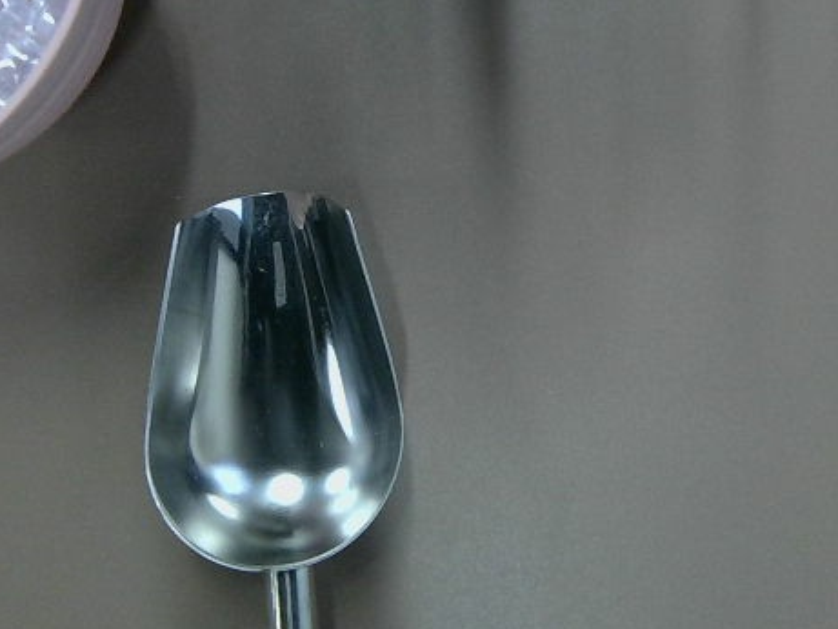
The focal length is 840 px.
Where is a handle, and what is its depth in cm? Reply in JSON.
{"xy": [291, 586], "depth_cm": 31.8}
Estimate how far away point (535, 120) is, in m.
0.364
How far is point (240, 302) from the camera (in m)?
0.340
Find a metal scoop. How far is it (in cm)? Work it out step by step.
Location: (275, 413)
Edges: (146, 450), (400, 450)
Size in the image = 400 - 146 = 254 px
Actual size: about 9.7 cm
Depth = focal length * actual size / size in the image = 840 * 9.7 / 254 = 32.1 cm
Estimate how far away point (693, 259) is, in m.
0.366
